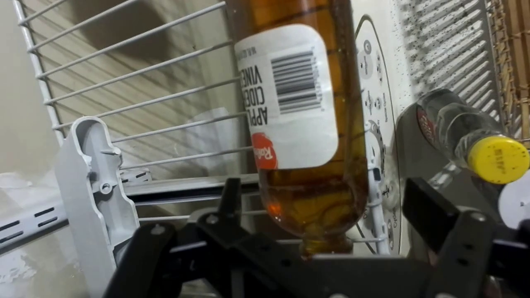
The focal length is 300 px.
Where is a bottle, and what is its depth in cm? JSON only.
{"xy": [295, 44], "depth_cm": 13.4}
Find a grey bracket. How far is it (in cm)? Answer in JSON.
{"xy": [100, 209], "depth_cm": 26.8}
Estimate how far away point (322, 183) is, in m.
0.151
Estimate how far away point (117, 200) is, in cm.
27.1
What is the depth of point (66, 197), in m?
0.281
